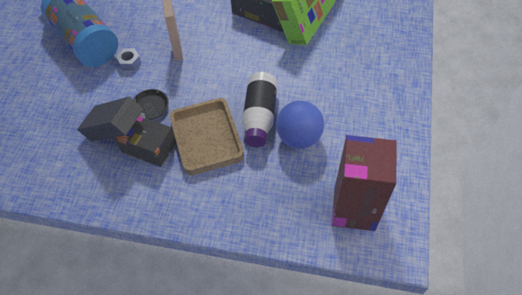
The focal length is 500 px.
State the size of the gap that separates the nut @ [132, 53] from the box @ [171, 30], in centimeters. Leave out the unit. 5
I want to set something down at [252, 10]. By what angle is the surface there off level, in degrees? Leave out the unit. 90
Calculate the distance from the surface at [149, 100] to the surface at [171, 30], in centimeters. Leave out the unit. 11
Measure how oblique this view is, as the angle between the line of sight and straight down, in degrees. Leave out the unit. 32
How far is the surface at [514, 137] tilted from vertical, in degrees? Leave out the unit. 0
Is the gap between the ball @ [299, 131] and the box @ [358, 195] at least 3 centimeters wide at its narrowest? yes
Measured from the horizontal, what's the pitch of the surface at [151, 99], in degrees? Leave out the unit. 0
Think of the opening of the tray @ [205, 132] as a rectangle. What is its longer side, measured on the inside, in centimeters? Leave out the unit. 10
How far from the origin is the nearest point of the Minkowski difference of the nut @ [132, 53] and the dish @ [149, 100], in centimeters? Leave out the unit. 5
